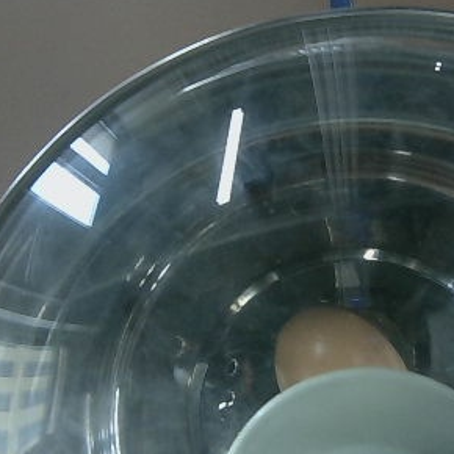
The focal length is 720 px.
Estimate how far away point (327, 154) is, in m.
0.246
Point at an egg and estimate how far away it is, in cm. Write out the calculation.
Position in the image: (327, 338)
Opposite edges: (277, 351), (382, 335)
Size in the image = √((382 − 277)² + (351 − 335)²) = 106 px
Real size ≈ 3.8 cm
Distance = focal length × real size ÷ size in the image = 720 × 3.8 ÷ 106 = 25.8 cm
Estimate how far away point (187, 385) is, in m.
0.278
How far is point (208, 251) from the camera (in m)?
0.265
